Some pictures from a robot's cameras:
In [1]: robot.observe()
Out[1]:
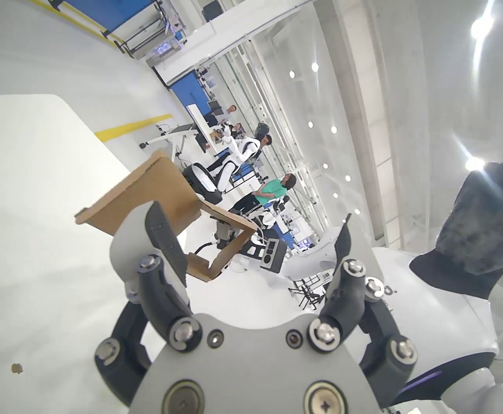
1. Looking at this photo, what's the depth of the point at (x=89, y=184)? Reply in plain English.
Maybe 0.44m.
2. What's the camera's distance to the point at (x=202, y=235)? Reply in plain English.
Maybe 2.38m.
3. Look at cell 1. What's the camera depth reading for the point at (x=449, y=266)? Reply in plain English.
Depth: 0.35m.
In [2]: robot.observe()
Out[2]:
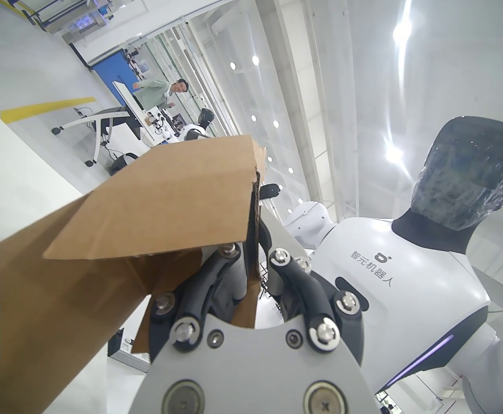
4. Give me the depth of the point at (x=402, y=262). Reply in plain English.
That's 0.33m.
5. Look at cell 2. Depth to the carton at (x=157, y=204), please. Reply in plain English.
I'd say 0.10m.
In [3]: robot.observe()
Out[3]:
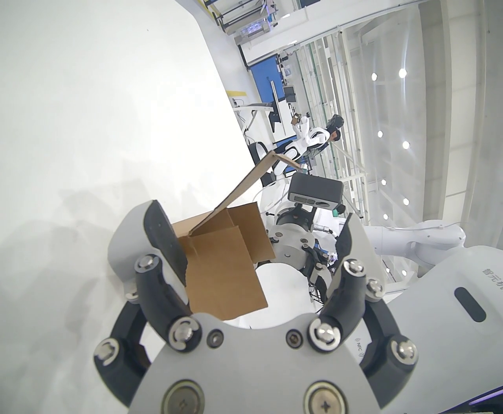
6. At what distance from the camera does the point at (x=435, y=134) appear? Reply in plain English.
Close to 4.33m.
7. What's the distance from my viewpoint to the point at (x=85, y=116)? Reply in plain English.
The point at (x=85, y=116) sits about 0.16m away.
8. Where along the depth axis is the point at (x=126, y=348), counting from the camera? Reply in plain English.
It's 0.07m away.
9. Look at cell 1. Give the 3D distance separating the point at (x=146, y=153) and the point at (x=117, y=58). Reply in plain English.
It's about 2.19m.
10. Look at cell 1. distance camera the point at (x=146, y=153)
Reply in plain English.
About 2.19m from the camera.
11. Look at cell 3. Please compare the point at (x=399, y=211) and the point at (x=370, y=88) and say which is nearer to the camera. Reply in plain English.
The point at (x=370, y=88) is nearer.
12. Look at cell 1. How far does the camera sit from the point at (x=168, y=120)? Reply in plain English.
The camera is 3.65m from the point at (x=168, y=120).
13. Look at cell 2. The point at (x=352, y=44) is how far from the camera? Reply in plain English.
It's about 3.16m away.
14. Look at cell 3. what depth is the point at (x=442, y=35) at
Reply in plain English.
3.04m.
